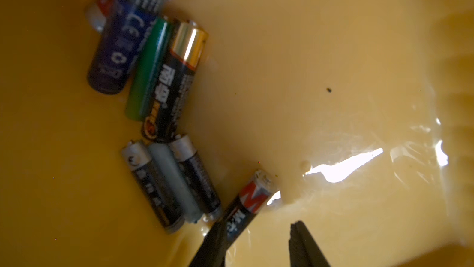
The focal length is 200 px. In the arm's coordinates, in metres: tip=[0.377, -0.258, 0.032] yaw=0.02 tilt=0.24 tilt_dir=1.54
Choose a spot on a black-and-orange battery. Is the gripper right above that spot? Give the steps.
Black-and-orange battery: pixel (181, 59)
Spot straight below the gripper: (259, 218)
Gap right in the image ≈ -0.031 m
Gap up in the image ≈ 0.073 m
Image right, in the arm's axes = (cos(yaw), sin(yaw)) = (cos(0.02), sin(0.02)) = (1.000, 0.020)
Image up, in the arm's axes = (-sin(yaw), cos(yaw)) = (-0.020, 1.000)
Move = gap right * image right + gap up * image up = -0.031 * (1.000, 0.020) + 0.073 * (-0.020, 1.000) = (-0.032, 0.072) m
Target = tip + move = (0.377, -0.258) + (-0.032, 0.072) = (0.345, -0.186) m
Length of the move = sqrt((-0.032)^2 + 0.072^2) = 0.079 m
Lined up (within 0.02 m)? 0.079 >= 0.02, so no
